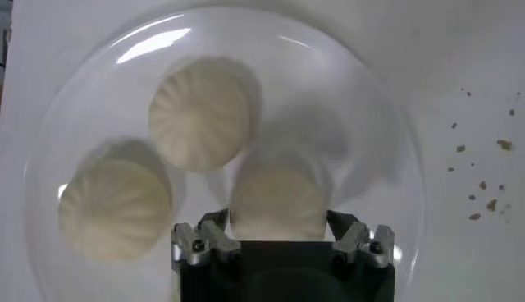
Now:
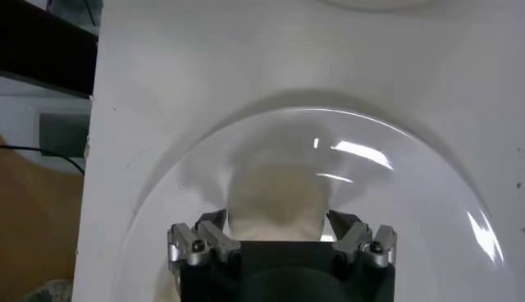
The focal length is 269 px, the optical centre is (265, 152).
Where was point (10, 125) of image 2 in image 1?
out of view
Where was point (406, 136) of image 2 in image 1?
[345, 54]
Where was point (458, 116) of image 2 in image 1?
[408, 47]
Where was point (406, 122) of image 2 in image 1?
[353, 46]
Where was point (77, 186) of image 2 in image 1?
hidden
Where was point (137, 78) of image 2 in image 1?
out of view
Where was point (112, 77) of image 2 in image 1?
out of view
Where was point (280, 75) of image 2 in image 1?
out of view
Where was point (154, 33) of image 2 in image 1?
out of view
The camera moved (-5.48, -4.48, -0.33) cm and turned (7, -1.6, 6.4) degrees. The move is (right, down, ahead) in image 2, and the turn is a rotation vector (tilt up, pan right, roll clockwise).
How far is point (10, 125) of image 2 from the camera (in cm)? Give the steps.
In image 1: out of view, so can't triangulate
Estimated depth ≈ 77.8 cm
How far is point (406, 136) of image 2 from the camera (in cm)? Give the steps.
In image 1: (345, 54)
Lens distortion: small
Without the rotation = (345, 54) rotated by (-7, 1.6, -6.4) degrees = (341, 81)
Shift in x = 341 − 406 = -65 px
Pixels from centre = 341 − 265 = 76 px
Depth = (focal length × move right − pixels from centre × move ahead) ÷ shift = (269 × (-5.48) − 76 × (-0.33)) ÷ (-65) = (-1474.12 − (-25.08)) ÷ (-65) = -1449.04 ÷ (-65) = 22.3 cm
